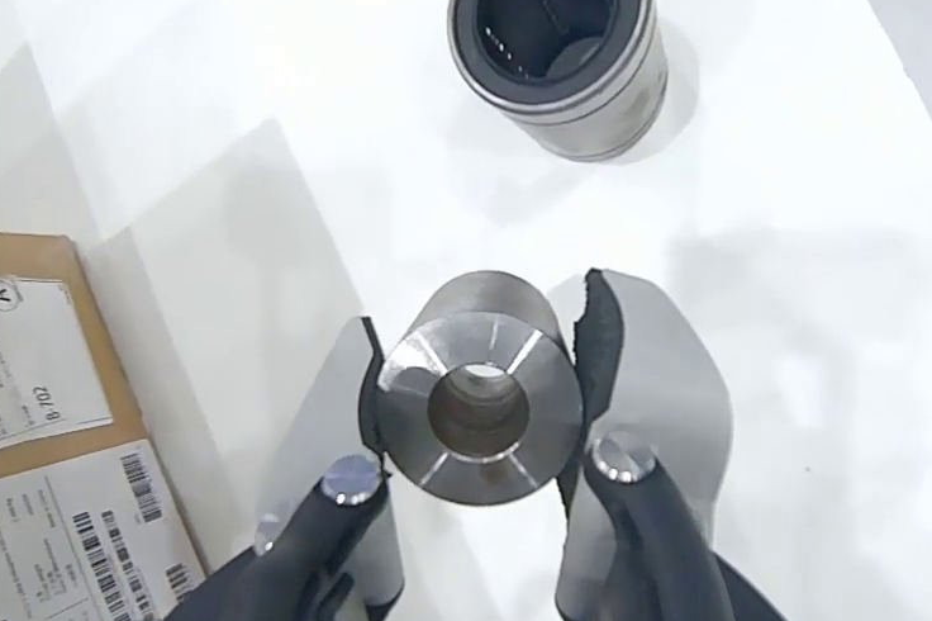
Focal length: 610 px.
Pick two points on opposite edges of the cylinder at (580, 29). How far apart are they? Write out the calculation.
Real span: about 5.1 cm
Edge pixels: (452, 54), (655, 16)
Apparent span = sqrt((655 - 452)^2 + (54 - 16)^2) = 207 px
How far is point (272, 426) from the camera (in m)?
0.271
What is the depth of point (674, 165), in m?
0.201
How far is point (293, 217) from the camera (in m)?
0.258
